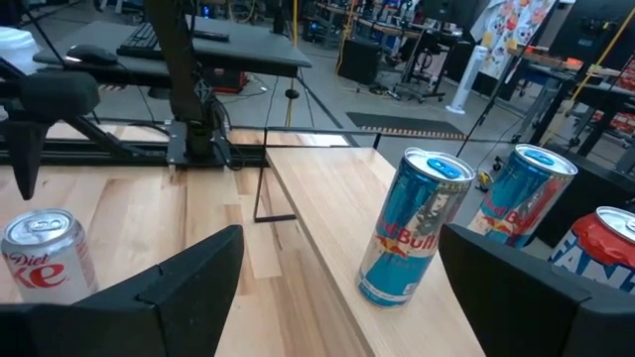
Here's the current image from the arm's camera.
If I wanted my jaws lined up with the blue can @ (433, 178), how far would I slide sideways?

right 70 millimetres

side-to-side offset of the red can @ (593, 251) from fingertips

right 193 millimetres

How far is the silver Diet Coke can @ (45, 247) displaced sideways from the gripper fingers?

left 265 millimetres

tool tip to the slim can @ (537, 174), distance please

251 millimetres

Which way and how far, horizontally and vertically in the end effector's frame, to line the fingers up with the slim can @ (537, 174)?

right 183 millimetres, down 37 millimetres

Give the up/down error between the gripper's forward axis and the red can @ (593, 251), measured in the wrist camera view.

down 75 millimetres

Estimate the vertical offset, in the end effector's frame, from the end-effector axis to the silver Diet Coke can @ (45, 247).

down 109 millimetres

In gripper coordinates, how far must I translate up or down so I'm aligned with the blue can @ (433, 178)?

down 20 millimetres

